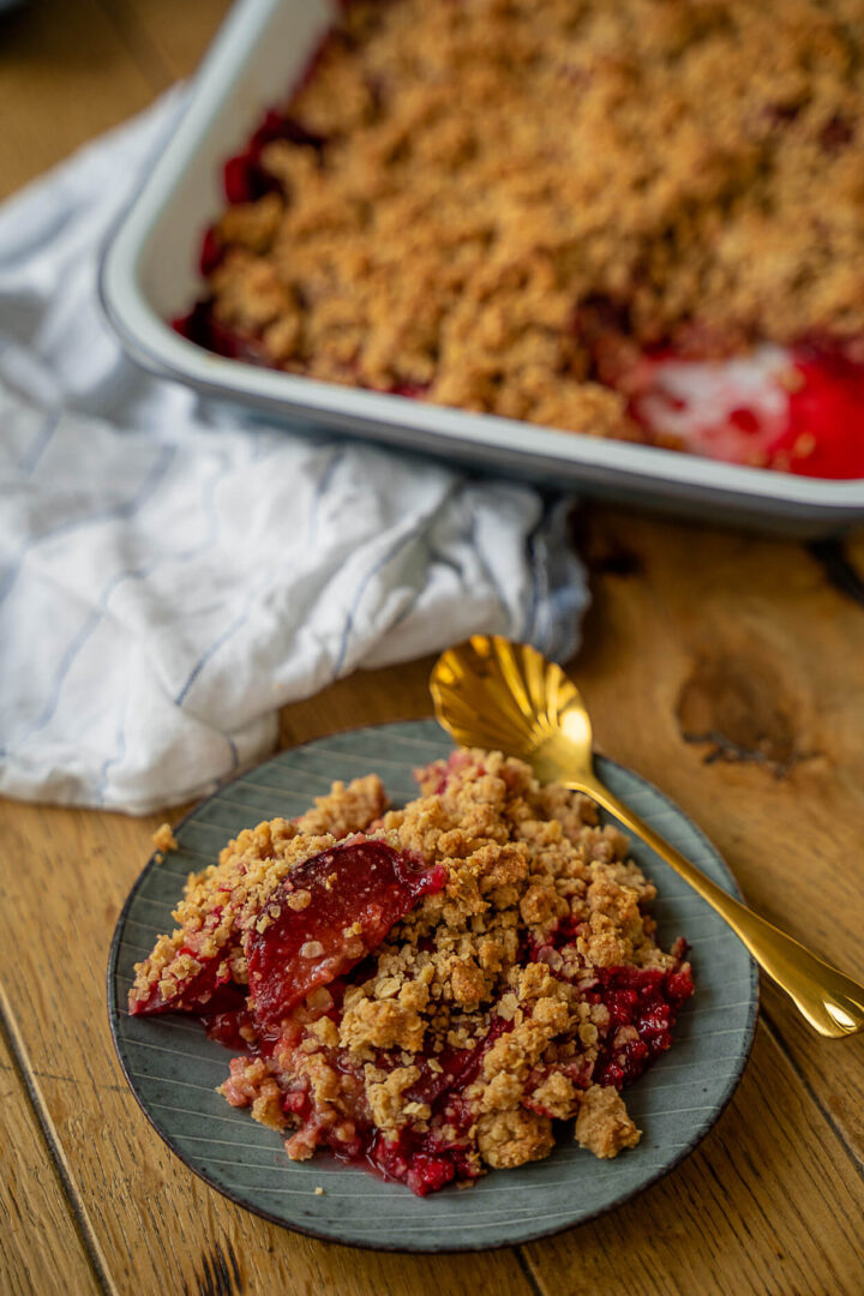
the plum slice at column 329, row 921 actual length: 0.053 m
true width of the gray ceramic plate at column 357, row 1193: 0.160 m
distance between the gray ceramic plate at column 357, row 1193 and the plum slice at column 329, row 921: 0.066 m
